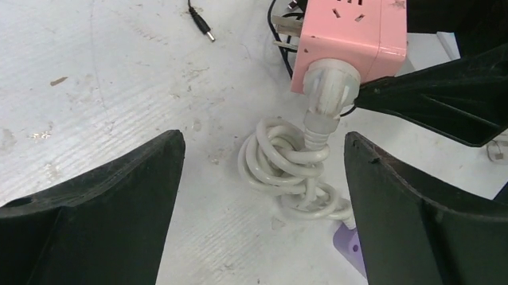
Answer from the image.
Within 24 mm, is the end effector aimed at the pink adapter near (354, 25)?
Nope.
Is the pink adapter near (354, 25) still farther away than 40 mm along the line the tool tip is pointing?
Yep.
